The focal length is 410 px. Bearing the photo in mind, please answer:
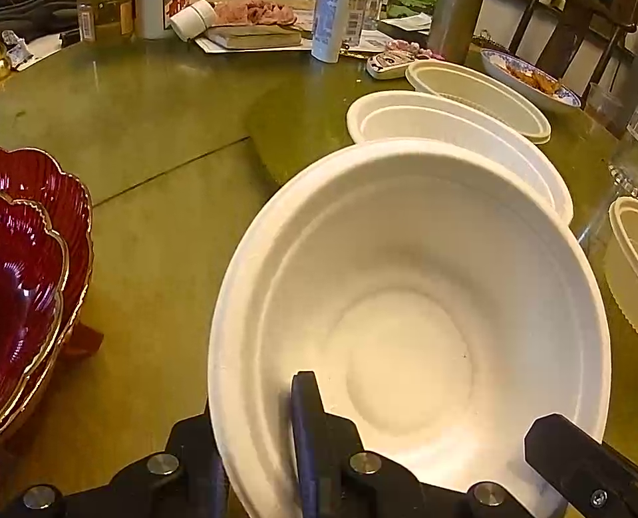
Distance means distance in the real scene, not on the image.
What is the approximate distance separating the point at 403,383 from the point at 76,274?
0.435 ft

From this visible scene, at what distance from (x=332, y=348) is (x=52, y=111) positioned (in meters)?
0.396

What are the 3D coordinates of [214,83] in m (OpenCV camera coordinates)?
(-0.110, -0.196, 0.416)

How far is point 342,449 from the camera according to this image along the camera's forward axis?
8.4 cm

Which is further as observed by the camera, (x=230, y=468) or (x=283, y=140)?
(x=283, y=140)

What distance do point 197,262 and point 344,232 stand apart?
0.496 feet

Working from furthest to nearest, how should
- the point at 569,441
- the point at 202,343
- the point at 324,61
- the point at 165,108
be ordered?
the point at 324,61 → the point at 165,108 → the point at 202,343 → the point at 569,441

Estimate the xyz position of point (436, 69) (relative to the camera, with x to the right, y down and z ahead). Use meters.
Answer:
(0.127, -0.197, 0.385)

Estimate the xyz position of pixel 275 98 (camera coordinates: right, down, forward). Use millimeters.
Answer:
(-38, -156, 374)

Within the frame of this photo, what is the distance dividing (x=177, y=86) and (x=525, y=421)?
0.436 m

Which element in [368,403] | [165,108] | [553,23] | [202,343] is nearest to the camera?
[368,403]

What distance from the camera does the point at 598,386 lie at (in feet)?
0.375

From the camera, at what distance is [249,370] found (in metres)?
0.093

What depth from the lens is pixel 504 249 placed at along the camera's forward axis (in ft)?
0.468

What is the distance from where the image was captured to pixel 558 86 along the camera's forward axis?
22.62 inches

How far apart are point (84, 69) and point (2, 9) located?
0.241 m

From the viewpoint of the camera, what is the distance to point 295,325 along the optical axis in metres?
0.125

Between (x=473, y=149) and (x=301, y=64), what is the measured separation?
0.252 m

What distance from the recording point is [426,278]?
15.4 centimetres

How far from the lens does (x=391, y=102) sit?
270 millimetres

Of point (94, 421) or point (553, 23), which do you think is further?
point (553, 23)

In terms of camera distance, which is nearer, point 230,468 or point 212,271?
point 230,468

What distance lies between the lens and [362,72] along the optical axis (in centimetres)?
45.3
